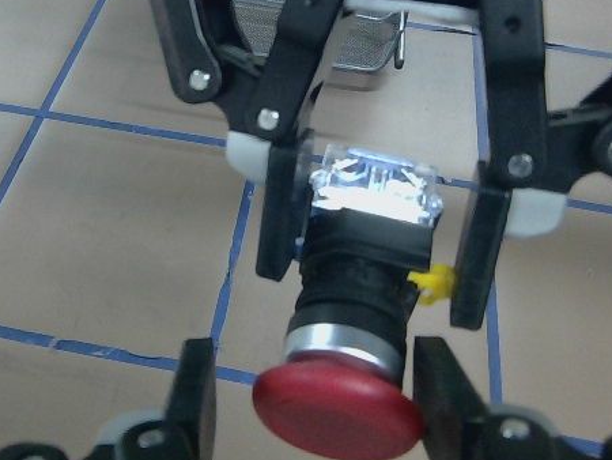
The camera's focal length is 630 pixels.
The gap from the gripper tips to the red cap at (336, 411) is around 0.025 m.
